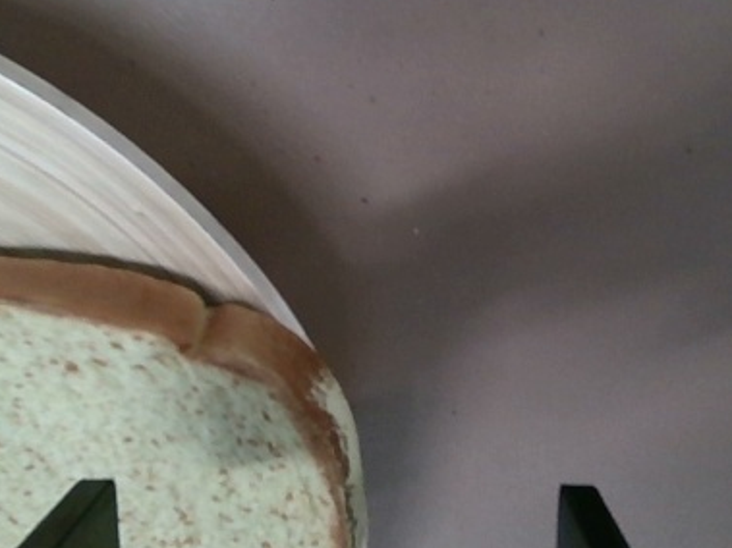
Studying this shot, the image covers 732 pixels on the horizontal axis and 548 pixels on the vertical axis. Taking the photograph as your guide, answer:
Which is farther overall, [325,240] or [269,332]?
[325,240]

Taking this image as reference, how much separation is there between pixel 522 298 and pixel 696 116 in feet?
0.228

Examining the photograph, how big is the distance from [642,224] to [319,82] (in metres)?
0.097

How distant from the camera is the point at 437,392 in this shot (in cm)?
23.7

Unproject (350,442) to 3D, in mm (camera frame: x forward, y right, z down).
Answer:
(181, -4, 40)

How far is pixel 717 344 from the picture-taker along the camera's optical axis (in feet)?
0.728

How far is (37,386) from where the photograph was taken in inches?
7.43

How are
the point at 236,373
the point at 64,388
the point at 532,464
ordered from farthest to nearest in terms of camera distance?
the point at 532,464, the point at 64,388, the point at 236,373

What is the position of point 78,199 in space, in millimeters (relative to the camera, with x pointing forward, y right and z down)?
(175, -67, -17)

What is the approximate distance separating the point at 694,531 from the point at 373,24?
0.200 meters

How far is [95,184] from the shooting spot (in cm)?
17.0

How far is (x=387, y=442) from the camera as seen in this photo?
24.8 centimetres

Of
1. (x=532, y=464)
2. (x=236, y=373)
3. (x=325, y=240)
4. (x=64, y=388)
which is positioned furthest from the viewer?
(x=532, y=464)

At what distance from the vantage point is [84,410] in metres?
0.189

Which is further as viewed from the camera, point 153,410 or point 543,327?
point 543,327

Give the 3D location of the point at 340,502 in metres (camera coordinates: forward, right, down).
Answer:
(0.179, -0.006, 0.053)

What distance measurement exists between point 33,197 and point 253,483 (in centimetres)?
8.6

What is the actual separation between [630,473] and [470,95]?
0.139m

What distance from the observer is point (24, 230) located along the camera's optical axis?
7.35 inches

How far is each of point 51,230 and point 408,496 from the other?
0.146 m

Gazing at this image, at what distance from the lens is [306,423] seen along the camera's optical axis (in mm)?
169

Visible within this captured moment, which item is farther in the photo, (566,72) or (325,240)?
(325,240)

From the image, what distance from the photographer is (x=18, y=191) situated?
0.179 m
